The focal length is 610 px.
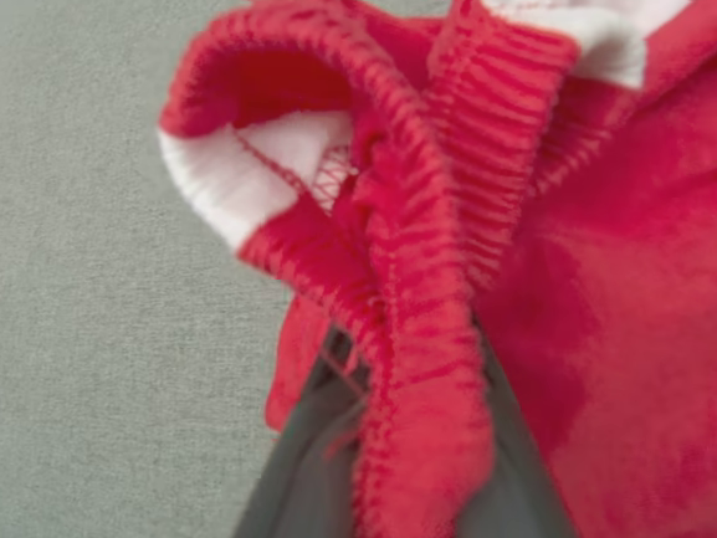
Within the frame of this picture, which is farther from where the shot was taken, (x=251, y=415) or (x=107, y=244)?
(x=107, y=244)

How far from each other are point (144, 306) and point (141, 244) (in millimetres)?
31

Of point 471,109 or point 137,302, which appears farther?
point 137,302

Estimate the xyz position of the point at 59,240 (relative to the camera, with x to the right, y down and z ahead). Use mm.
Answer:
(-160, -15, 332)

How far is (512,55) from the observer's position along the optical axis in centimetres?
8.7

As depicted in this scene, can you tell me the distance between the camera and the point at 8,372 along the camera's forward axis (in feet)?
1.11

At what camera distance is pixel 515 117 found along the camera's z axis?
0.09m

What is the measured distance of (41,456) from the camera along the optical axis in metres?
0.31

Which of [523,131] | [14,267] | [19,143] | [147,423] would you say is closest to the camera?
[523,131]

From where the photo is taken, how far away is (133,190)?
11.92 inches

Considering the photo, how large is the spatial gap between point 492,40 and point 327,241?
0.04m

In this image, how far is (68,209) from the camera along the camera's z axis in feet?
1.10

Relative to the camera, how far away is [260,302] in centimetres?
24.0

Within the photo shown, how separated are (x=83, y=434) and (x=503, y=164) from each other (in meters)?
0.27

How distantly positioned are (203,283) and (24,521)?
163mm

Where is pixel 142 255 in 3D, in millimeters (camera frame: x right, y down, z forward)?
(-100, -6, 288)

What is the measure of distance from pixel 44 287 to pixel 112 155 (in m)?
0.08

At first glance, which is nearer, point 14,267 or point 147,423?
point 147,423

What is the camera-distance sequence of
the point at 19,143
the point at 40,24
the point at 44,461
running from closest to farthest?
1. the point at 44,461
2. the point at 19,143
3. the point at 40,24

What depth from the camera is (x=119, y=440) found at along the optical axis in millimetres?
273

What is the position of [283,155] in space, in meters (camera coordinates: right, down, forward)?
(-0.011, -0.017, 0.095)

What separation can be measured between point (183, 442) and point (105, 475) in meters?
0.05

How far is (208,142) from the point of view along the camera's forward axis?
9.0cm
